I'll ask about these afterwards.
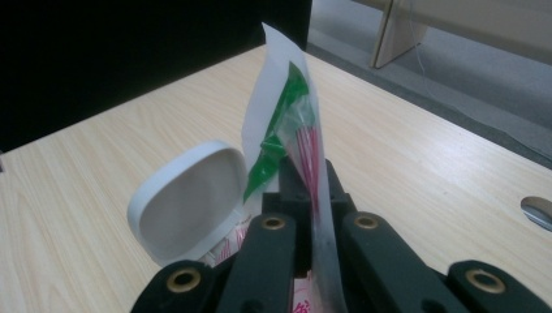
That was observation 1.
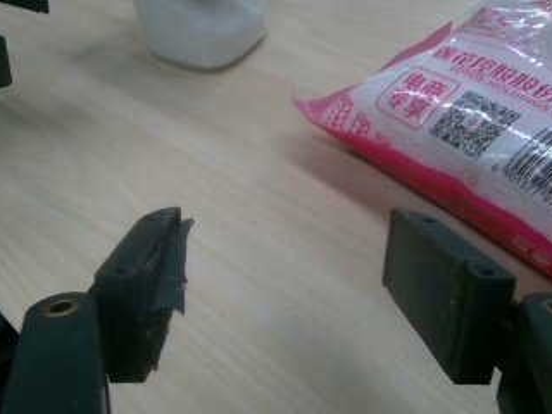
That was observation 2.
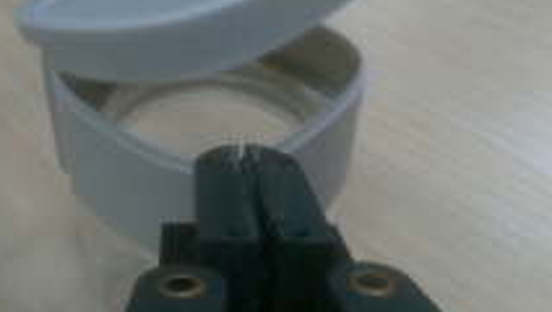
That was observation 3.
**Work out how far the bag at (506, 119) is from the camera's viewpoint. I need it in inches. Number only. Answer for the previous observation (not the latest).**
5.4

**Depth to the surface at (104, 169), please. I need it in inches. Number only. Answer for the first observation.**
14.6

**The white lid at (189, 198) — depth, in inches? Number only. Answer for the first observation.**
6.1

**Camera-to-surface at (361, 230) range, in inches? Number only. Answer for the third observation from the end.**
2.6

